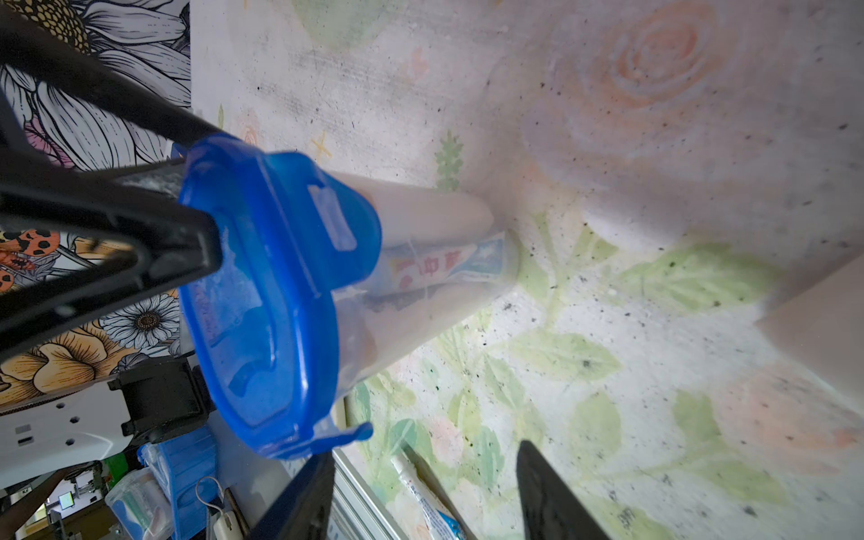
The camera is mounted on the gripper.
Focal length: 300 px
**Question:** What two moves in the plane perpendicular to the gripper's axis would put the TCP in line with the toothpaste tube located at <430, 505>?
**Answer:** Right 0.004 m; down 0.175 m.

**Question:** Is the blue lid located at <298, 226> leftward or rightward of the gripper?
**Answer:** Left.

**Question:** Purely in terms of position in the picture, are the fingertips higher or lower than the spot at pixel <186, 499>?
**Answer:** Higher.

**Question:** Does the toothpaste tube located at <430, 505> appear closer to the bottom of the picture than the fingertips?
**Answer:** Yes.

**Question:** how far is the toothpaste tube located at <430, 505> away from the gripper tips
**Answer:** 0.193 m.

